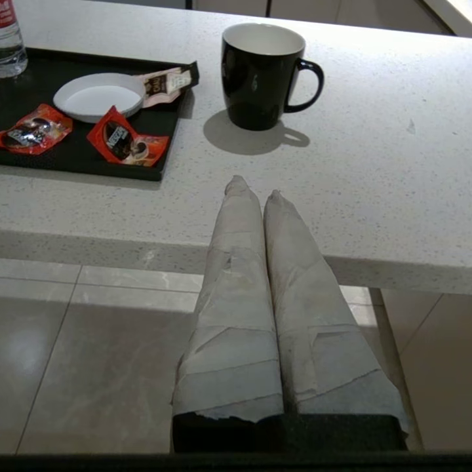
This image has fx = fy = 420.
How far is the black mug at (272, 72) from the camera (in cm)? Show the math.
Physical span: about 10.9 cm
Edges: (272, 25), (272, 127)
Span in pixels = 127 - 25 = 102 px
Depth = focal length * physical span / span in pixels = 420 * 10.9 / 102 = 44.9 cm
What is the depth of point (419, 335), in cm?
104.6
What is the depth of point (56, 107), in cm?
48.2
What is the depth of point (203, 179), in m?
0.418
